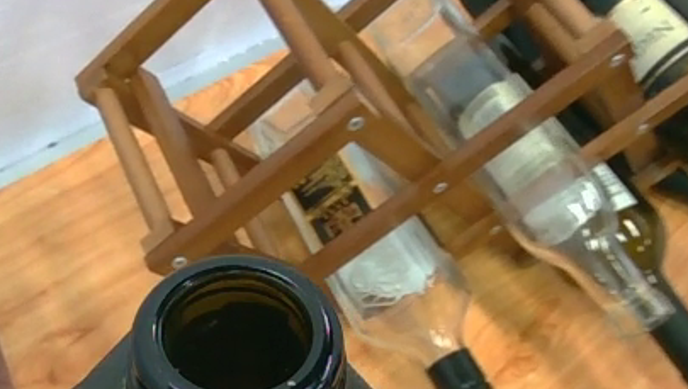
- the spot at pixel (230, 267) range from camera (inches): 3.8
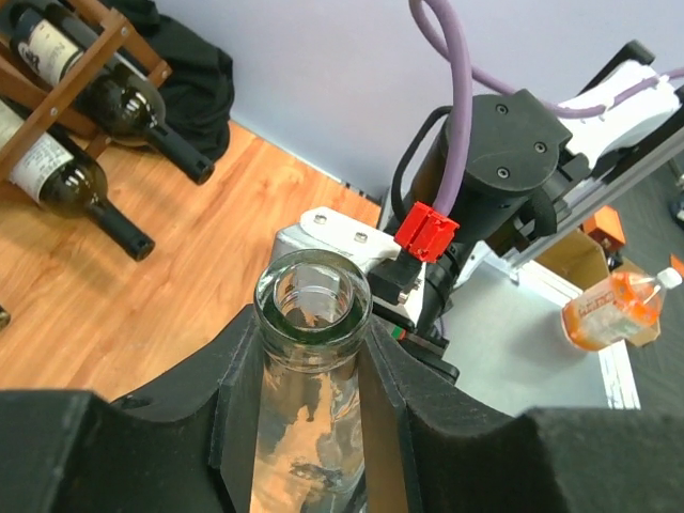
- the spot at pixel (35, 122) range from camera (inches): 16.6
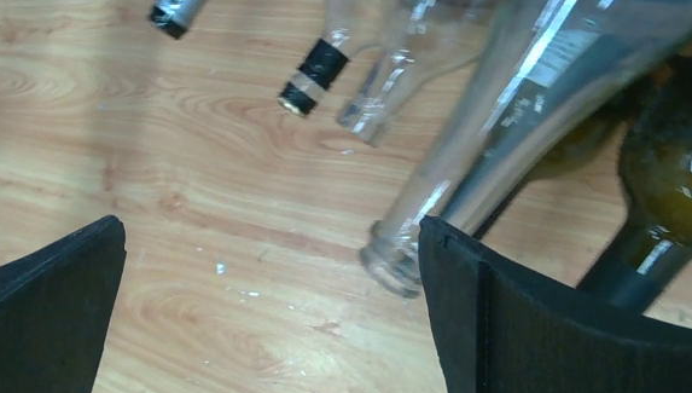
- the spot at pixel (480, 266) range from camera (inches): 4.2
